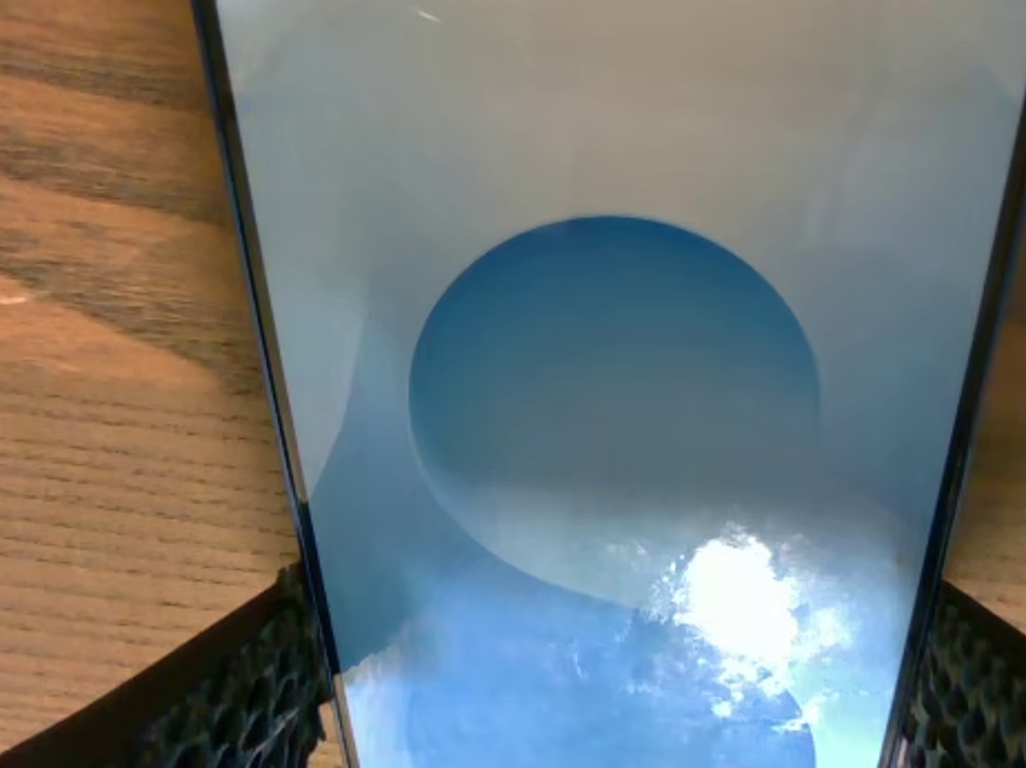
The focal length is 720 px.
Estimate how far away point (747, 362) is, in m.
0.075
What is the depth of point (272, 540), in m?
0.096
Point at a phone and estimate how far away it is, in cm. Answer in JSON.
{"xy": [629, 192], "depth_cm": 6.9}
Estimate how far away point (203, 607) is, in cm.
10.1
